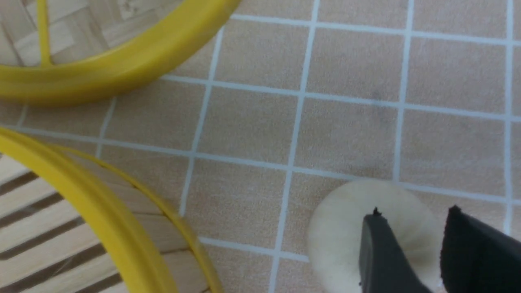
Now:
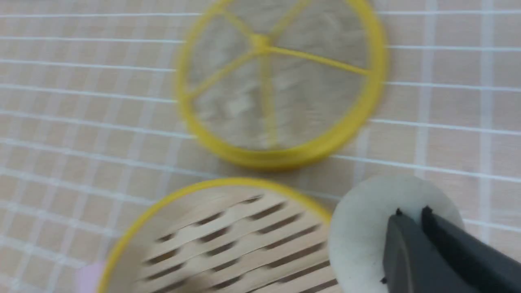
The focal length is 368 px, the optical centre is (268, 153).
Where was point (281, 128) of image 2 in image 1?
[61, 23]
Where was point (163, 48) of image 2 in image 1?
out of view
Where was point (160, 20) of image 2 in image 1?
out of view
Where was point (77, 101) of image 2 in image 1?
out of view
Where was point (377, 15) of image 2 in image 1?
out of view
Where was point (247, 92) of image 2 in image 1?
out of view
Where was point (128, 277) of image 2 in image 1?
out of view
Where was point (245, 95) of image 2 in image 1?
out of view
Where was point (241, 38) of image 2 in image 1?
out of view
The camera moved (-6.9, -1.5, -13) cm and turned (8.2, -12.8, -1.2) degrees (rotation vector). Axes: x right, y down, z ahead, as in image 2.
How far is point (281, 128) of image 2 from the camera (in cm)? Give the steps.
Match in image 1: (61, 23)
Lens distortion: small
Corrected for the turn = (61, 23) rotated by (-8.2, 12.8, 1.2) degrees = (166, 86)
Parallax in x = 166 − 281 = -115 px
Pixels from centre = 166 − 268 = -102 px
Depth = (focal length × move right − pixels from centre × move ahead) / parallax = (368 × (-6.9) − (-102) × (-13)) / (-115) = (-2539.2 − 1326) / (-115) = -3865.2 / (-115) = 33.6 cm
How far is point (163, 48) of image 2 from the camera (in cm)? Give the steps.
Match in image 1: out of view, so can't triangulate
Depth ≈ 45.7 cm
